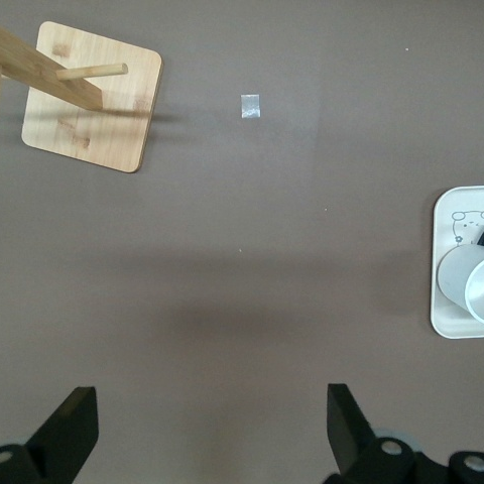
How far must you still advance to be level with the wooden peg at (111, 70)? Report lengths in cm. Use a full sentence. In the pointing direction, the distance still to close between the jaws and the wooden peg at (111, 70) is 21.8 centimetres.
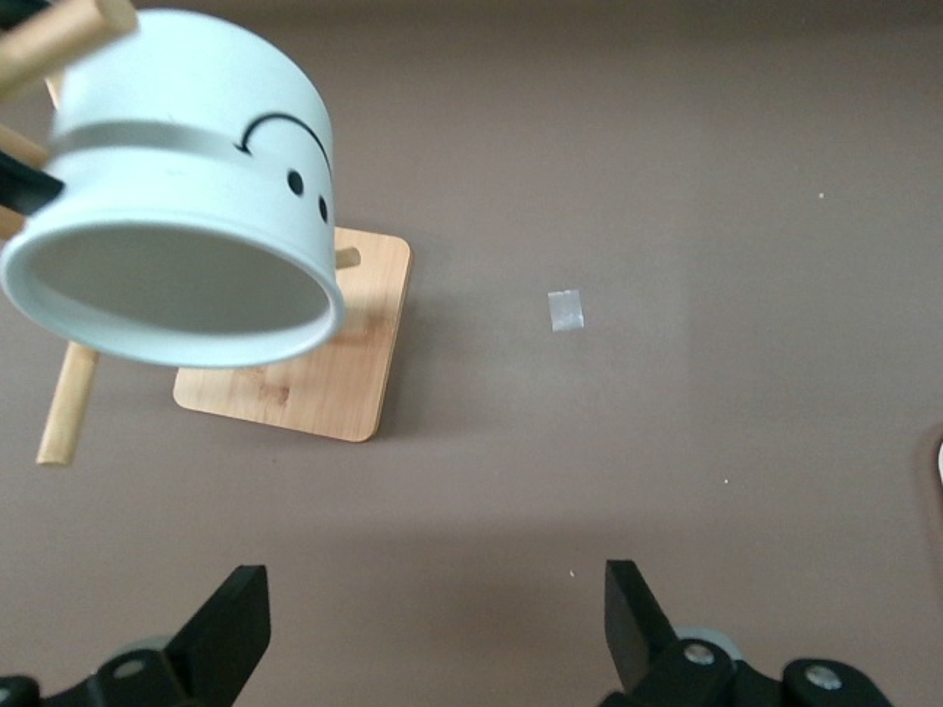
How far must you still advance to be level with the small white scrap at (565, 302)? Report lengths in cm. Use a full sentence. In the pointing direction, the distance still to close between the jaws and the small white scrap at (565, 302) is 28.4 centimetres.
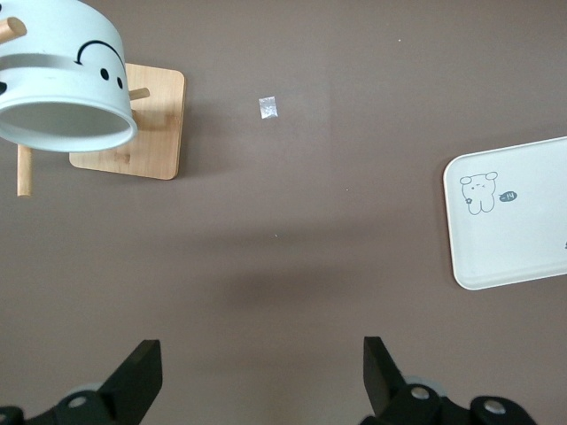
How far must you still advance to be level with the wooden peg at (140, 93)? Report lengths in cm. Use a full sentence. In the pointing direction, the distance still to close between the jaws and the wooden peg at (140, 93) is 21.5 centimetres.
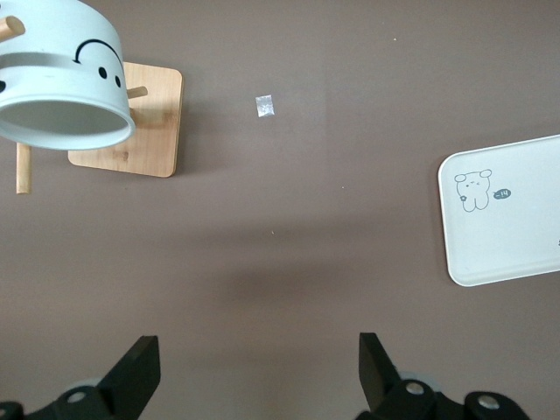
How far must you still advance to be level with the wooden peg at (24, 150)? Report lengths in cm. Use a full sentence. In the pointing direction, the distance still to close between the jaws and the wooden peg at (24, 150) is 12.9 centimetres.
